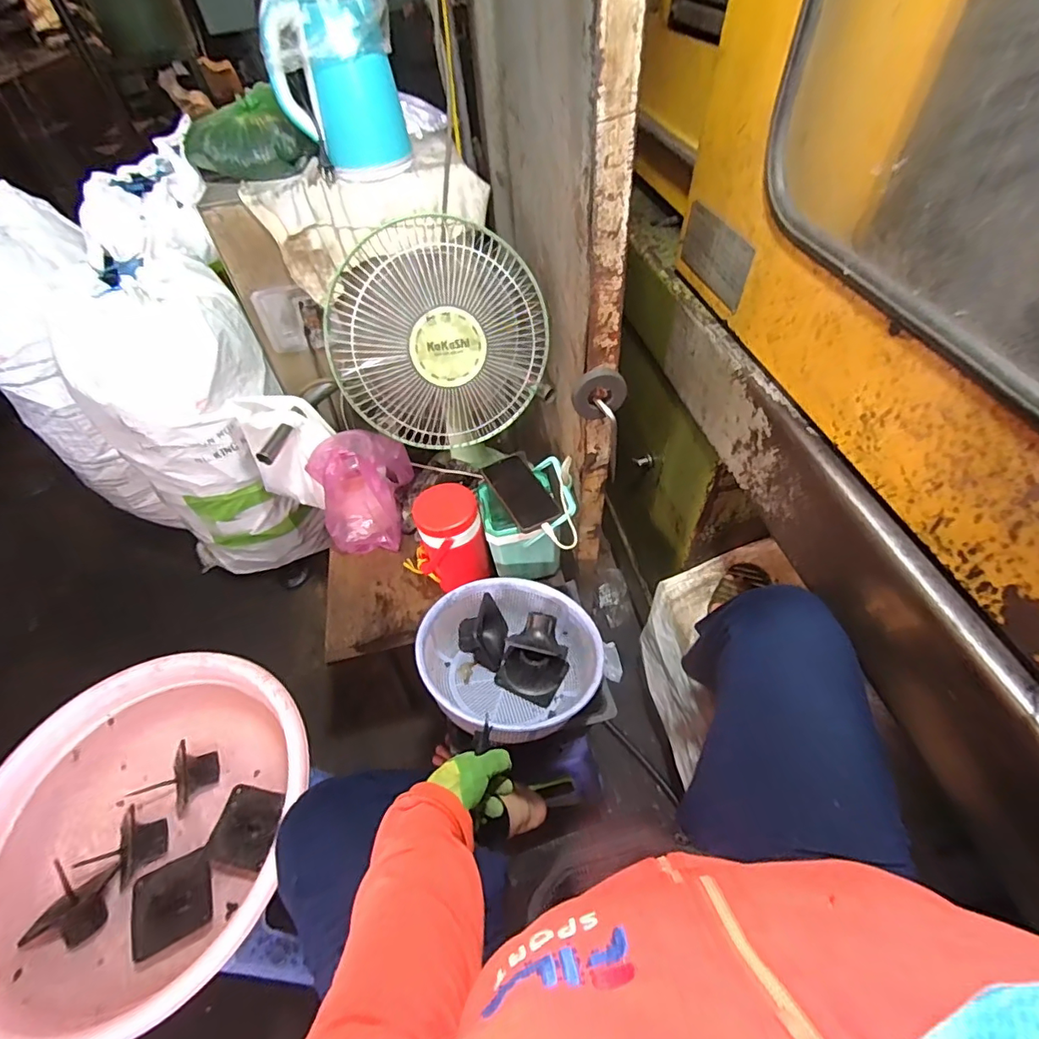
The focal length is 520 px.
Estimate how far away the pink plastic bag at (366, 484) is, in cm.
98.5
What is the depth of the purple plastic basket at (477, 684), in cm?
76.9
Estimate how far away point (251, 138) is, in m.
0.918
